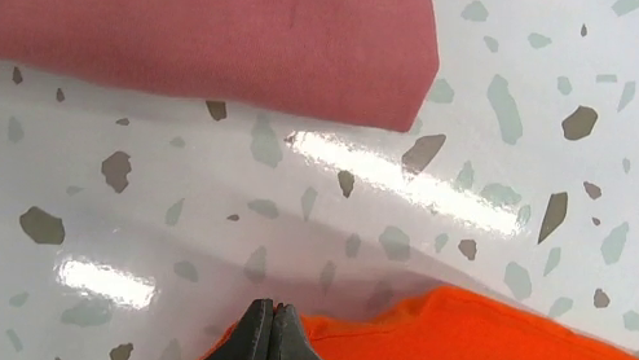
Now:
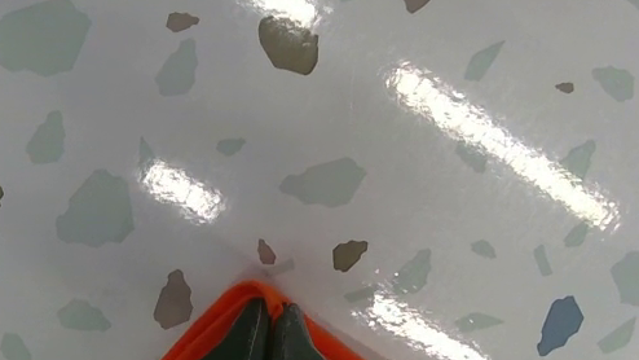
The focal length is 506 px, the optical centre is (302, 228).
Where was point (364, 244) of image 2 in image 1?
[130, 345]
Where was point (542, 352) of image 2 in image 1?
out of view
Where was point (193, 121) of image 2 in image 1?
out of view
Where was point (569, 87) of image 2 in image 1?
[236, 217]
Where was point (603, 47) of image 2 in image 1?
[249, 189]
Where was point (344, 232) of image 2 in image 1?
[114, 340]
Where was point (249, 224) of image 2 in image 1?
[45, 349]
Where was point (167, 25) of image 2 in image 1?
out of view
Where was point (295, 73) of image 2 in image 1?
[52, 244]
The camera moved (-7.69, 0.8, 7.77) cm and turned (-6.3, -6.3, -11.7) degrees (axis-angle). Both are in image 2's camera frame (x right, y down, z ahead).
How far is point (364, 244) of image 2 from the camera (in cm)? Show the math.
In image 1: (130, 345)
Lens distortion: small
Without the rotation = (130, 345) rotated by (6.3, 6.3, 11.7) degrees = (178, 255)
Shift in x = 178 - 364 = -186 px
Pixels from centre = 178 - 302 = -124 px
Depth = (focal length × move right - pixels from centre × move ahead) / shift = (506 × (-7.69) - (-124) × 7.77) / (-186) = (-3891.14 - (-963.48)) / (-186) = -2927.66 / (-186) = 15.7 cm
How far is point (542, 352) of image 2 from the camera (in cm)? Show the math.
In image 1: out of view, so can't triangulate
Depth by eye ≈ 16.6 cm
